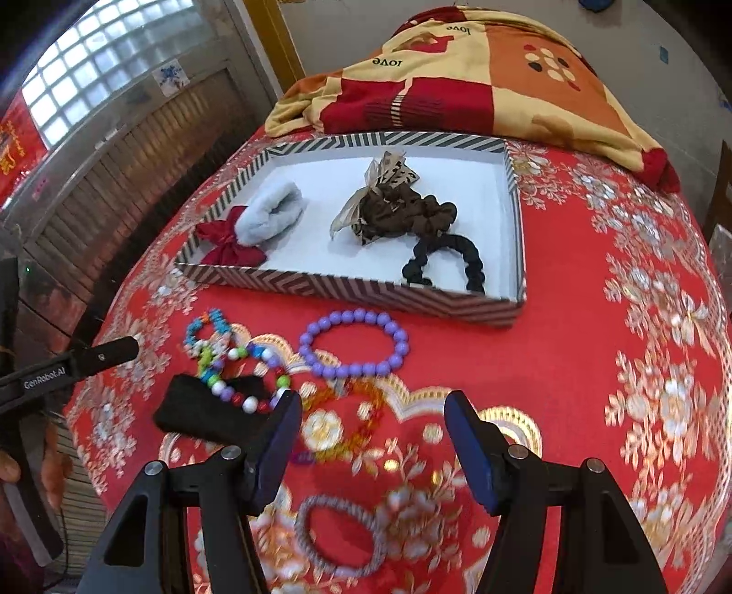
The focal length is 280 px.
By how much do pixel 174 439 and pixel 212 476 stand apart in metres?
0.191

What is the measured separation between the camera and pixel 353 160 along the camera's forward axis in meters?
0.321

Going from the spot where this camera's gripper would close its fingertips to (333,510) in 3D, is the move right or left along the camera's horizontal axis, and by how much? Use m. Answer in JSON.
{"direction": "left", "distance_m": 0.023}

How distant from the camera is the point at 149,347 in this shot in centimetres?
25.0

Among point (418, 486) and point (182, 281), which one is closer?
point (418, 486)

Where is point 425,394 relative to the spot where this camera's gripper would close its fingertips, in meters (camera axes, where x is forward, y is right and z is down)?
(0.044, 0.035, 0.008)

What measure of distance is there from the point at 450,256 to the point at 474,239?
0.099 ft

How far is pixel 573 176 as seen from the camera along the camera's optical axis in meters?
0.245

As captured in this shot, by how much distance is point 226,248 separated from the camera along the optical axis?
259mm

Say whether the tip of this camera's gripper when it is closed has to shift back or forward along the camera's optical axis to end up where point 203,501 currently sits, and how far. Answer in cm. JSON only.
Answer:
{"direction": "back", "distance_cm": 7.7}

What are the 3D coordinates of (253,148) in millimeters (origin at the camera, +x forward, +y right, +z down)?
(450, -229, -352)

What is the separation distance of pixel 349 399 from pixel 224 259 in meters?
0.189

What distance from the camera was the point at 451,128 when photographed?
1.036 feet

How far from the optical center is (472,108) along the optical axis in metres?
0.282

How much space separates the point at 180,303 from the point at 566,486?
35.3 centimetres

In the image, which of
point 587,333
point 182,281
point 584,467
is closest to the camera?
point 584,467

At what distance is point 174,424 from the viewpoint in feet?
0.543

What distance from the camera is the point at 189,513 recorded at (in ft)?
0.513

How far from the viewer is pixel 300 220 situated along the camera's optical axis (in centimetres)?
28.0

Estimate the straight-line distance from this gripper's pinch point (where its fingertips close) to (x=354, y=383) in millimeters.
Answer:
57

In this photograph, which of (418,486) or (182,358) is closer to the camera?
(418,486)

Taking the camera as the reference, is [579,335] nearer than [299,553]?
No

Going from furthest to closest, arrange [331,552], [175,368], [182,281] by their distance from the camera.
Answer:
[182,281] → [175,368] → [331,552]

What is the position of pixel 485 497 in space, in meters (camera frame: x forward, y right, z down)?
(0.066, 0.034, 0.051)

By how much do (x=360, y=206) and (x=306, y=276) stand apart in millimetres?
80

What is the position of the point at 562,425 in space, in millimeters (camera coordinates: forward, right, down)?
(141, 125, 65)

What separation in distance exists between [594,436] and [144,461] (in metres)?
0.377
